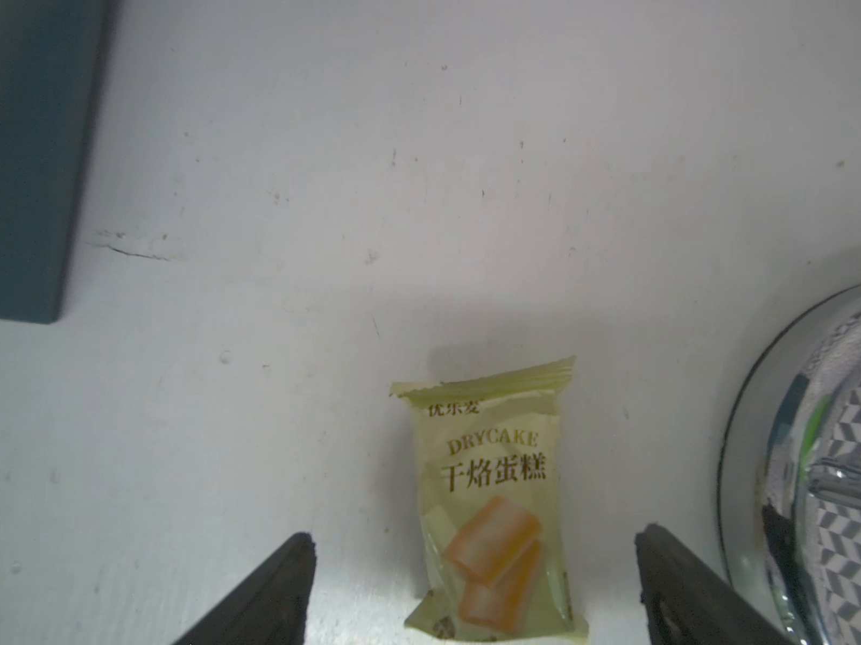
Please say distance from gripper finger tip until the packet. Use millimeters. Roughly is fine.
approximately 29 mm

